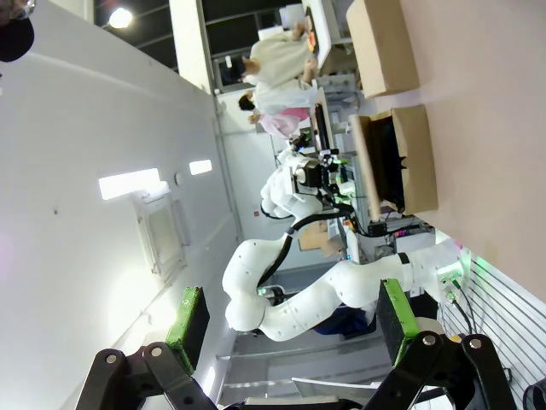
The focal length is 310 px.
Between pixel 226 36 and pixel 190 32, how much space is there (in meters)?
0.69

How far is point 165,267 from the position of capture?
110.53 inches

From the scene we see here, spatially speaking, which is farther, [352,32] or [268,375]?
[268,375]

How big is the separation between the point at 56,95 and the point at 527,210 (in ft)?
7.59

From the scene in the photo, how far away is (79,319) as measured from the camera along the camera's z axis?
1580mm

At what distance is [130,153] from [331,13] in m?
2.00

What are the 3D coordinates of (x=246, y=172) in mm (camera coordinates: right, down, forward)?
(-460, -671, 5445)

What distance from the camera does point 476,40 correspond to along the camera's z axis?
35.7 centimetres

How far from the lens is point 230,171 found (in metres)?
5.46

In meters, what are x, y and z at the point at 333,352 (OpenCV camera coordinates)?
(0.837, 1.966, 3.992)

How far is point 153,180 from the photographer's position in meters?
2.87

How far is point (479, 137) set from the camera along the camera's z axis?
0.43 m

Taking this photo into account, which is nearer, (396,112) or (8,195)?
(396,112)

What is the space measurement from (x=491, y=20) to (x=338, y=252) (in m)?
2.81

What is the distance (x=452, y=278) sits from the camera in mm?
786

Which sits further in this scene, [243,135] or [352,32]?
[243,135]

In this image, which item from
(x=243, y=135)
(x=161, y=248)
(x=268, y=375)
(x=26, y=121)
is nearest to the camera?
(x=26, y=121)

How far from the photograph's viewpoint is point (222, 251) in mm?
4496

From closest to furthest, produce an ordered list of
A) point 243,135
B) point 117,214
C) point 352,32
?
1. point 352,32
2. point 117,214
3. point 243,135

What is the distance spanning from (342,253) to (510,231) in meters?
2.67

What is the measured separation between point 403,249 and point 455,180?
1998 mm

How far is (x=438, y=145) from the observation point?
0.59 meters

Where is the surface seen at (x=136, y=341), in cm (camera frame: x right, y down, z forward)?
(-103.0, 98.3, 206.4)
